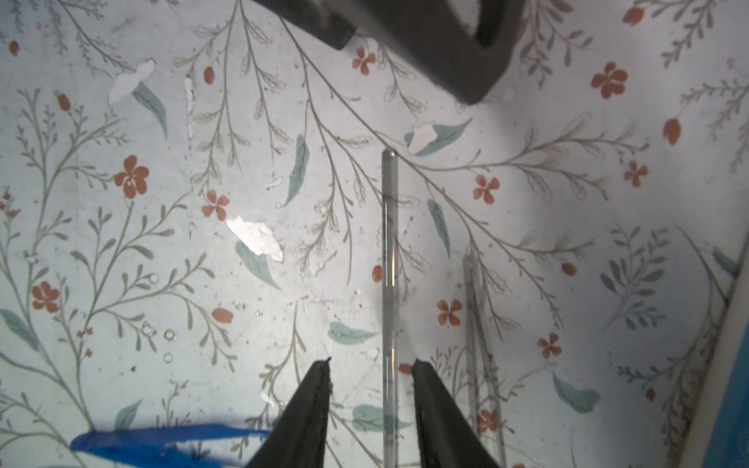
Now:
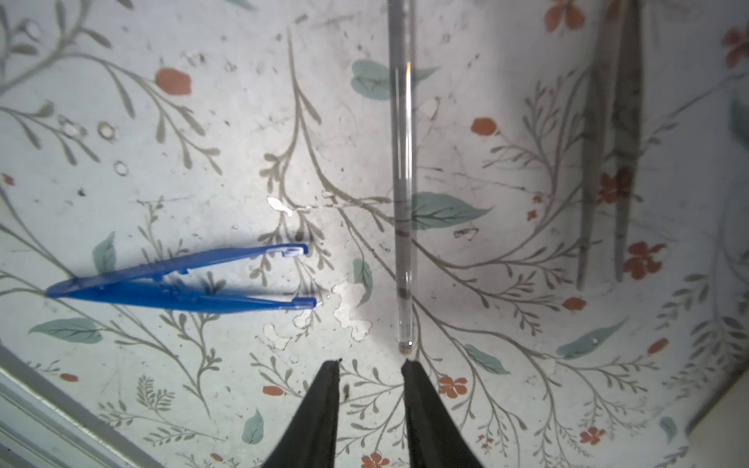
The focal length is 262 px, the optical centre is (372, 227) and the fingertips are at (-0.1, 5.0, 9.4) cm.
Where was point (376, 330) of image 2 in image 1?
out of view
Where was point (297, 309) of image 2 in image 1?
out of view
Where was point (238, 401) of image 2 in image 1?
out of view
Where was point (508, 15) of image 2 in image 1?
[419, 313]
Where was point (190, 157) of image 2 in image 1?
[217, 358]
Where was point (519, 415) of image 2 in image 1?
out of view
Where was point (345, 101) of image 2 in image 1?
[322, 341]
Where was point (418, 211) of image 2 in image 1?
[362, 417]
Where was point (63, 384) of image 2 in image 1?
out of view
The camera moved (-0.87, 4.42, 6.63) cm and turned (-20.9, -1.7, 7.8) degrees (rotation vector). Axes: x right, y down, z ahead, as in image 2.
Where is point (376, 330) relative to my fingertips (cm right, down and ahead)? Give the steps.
Match in image 1: out of view, so can't triangulate
Estimated depth ≈ 11.8 cm
Right of the camera ≈ 0.2 cm
Down from the camera ≈ 4.3 cm
Offset = (right, down, depth) - fingertips = (0.2, 4.3, 11.8) - (-0.1, 5.0, 9.4) = (0.3, -0.7, 2.4) cm
Would the fingertips close on that exact spot? no
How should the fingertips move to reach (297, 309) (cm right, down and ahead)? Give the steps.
Match in image 1: out of view, so can't triangulate
Estimated depth ≈ 10.7 cm
Right of the camera ≈ -3.1 cm
Down from the camera ≈ 3.1 cm
Offset = (right, down, depth) - fingertips = (-3.1, 3.1, 10.7) - (-0.1, 5.0, 9.4) = (-3.0, -1.9, 1.3) cm
Would the fingertips close on that exact spot? no
